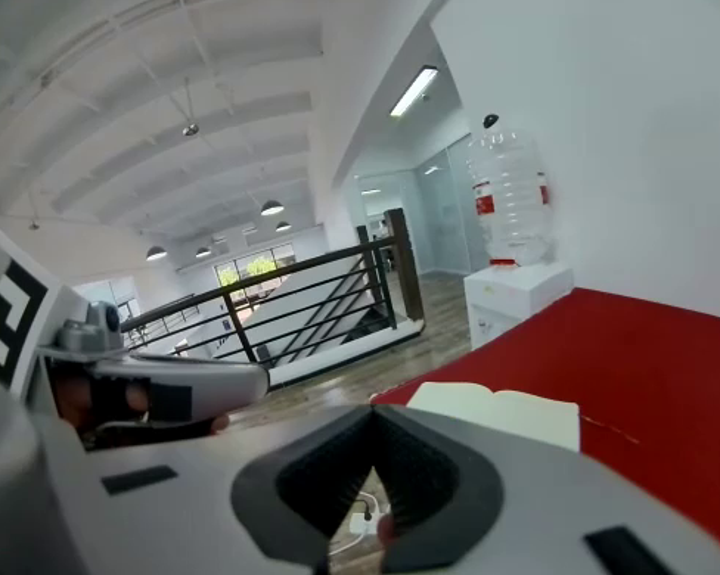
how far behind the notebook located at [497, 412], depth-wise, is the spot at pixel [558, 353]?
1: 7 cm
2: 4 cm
1: 7 cm
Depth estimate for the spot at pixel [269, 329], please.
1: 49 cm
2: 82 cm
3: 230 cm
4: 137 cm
3: 230 cm
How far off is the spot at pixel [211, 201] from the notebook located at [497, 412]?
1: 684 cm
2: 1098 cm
1: 684 cm
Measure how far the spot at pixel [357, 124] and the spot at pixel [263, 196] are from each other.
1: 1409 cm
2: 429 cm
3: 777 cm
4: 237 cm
2: 429 cm
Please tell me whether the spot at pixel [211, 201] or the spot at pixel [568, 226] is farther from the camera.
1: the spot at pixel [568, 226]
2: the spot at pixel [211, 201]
2: the spot at pixel [211, 201]
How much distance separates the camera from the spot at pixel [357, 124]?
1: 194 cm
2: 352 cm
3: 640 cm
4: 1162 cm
1: 194 cm
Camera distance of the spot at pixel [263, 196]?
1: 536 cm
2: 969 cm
1: 536 cm
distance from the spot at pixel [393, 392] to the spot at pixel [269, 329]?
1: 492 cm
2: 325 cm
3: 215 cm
3: 215 cm
